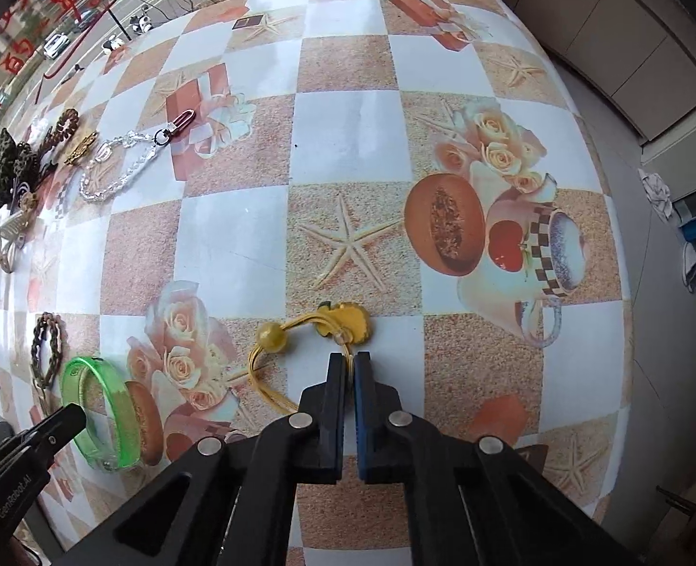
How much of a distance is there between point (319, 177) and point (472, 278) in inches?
3.63

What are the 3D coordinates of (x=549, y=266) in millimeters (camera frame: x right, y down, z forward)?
(107, -9, 130)

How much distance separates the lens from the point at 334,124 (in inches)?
5.88

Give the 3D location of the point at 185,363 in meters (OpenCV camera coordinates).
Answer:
(-0.085, 0.042, 0.133)

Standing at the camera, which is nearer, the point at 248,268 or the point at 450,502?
the point at 450,502

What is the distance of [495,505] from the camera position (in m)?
0.045

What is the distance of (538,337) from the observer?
125 millimetres

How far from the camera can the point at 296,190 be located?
0.144 m

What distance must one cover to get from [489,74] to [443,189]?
11.2cm

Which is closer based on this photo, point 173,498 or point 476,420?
point 173,498

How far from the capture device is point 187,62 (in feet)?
0.549

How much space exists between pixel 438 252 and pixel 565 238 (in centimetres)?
8.0

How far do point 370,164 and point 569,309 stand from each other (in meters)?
0.133

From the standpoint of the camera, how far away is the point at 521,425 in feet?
0.393

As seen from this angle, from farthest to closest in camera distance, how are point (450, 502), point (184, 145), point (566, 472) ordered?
point (184, 145) > point (566, 472) > point (450, 502)

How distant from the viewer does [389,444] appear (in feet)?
0.236

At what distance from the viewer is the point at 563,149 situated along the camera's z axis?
0.449 feet

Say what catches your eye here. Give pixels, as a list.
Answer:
- yellow hair tie (278, 345)
